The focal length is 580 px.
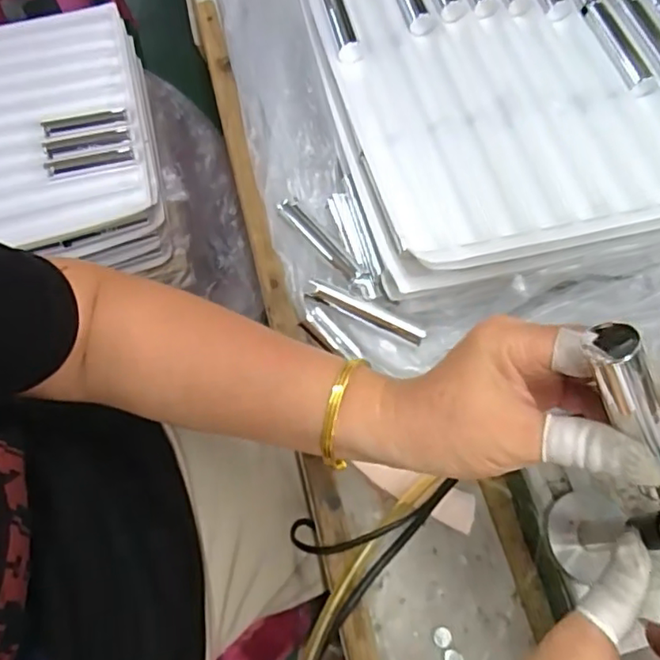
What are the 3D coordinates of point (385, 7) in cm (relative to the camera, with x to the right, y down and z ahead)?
(4.7, -27.6, 46.4)

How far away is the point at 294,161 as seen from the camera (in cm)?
46.9

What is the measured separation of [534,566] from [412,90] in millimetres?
346

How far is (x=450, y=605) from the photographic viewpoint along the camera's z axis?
401mm

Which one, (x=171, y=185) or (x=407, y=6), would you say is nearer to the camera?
(x=407, y=6)

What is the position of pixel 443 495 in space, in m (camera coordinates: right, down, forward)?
(0.074, 0.104, 0.398)

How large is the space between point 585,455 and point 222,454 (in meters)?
0.305

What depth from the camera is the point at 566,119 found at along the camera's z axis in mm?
432

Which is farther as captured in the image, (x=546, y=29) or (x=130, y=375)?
(x=546, y=29)

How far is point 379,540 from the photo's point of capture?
0.385m

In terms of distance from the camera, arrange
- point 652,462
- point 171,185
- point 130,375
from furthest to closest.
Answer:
1. point 171,185
2. point 130,375
3. point 652,462

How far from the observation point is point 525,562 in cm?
40.7

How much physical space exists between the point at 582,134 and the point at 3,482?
42.9 cm

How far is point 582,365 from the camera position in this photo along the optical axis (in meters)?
0.249

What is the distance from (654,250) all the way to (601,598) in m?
0.238

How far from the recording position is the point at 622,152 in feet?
1.365

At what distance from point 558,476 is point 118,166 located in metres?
0.516

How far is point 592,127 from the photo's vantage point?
431mm

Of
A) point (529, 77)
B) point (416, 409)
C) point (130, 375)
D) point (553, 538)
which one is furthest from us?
point (529, 77)

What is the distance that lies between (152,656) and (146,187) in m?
0.427

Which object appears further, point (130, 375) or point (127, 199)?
point (127, 199)

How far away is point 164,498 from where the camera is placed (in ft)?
1.401

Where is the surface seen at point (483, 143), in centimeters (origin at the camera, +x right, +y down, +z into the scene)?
(11.6, -14.3, 42.7)
